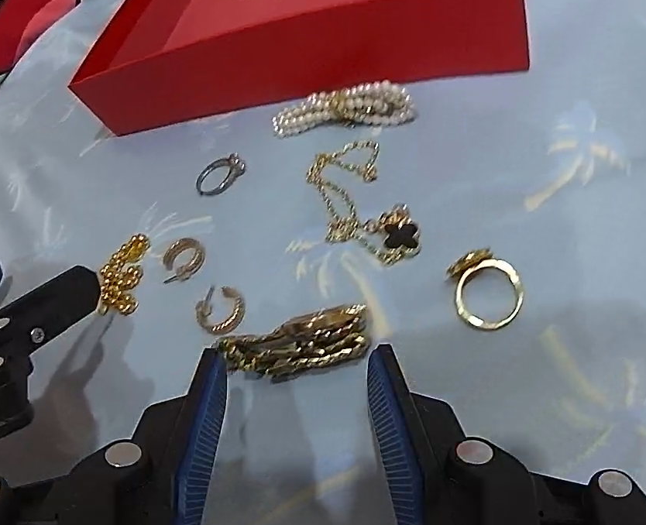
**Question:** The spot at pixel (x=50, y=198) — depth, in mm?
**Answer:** 261 millimeters

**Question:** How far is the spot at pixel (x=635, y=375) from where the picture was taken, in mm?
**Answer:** 110 millimeters

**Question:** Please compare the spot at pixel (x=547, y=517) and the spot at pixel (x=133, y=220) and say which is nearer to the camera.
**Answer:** the spot at pixel (x=547, y=517)

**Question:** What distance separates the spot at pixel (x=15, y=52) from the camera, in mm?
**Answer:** 471 millimeters

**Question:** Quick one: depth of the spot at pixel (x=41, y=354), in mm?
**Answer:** 188 millimeters

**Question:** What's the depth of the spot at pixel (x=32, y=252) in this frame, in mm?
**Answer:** 236 millimeters

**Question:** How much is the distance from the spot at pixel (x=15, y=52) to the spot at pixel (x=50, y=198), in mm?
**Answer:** 377 millimeters

